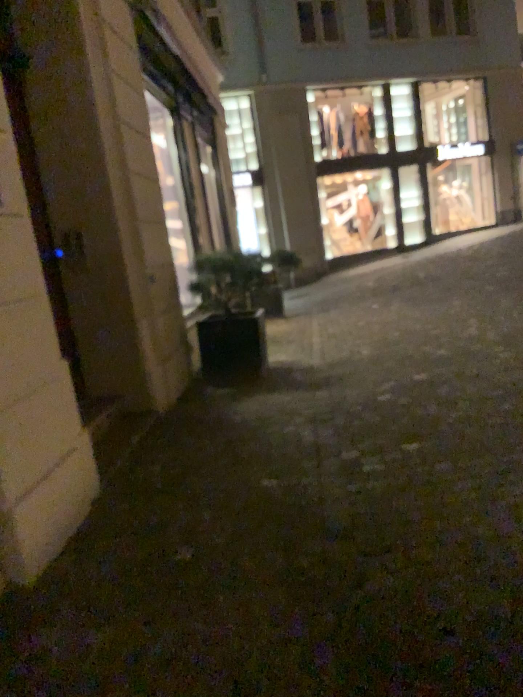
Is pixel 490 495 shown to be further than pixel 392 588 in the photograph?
Yes

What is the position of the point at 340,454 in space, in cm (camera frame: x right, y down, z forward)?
(45, 64, 330)

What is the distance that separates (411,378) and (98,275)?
8.29 feet

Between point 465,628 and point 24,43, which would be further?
point 24,43

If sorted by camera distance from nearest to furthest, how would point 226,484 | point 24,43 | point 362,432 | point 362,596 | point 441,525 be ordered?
point 362,596 → point 441,525 → point 226,484 → point 362,432 → point 24,43

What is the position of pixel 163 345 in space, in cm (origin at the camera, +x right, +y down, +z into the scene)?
(-81, 4, 492)

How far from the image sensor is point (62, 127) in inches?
170

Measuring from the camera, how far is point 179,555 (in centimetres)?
244

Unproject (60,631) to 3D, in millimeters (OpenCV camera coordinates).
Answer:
(-694, 1009, 2039)

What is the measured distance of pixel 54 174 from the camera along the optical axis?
4.39 meters

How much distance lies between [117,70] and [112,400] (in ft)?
8.30

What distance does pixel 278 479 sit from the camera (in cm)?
309

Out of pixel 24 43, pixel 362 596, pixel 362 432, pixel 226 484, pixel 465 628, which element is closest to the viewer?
pixel 465 628

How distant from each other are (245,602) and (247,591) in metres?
0.06

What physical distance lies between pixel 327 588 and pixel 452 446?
1.29 m

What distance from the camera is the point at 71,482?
2811 mm

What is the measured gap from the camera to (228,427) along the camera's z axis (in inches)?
159

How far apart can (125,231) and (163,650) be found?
3.31 meters

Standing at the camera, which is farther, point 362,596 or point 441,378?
point 441,378

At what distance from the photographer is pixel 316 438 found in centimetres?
361

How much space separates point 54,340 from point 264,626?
165cm

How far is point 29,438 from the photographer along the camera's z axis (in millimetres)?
2508

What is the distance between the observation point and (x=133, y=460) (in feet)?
11.8
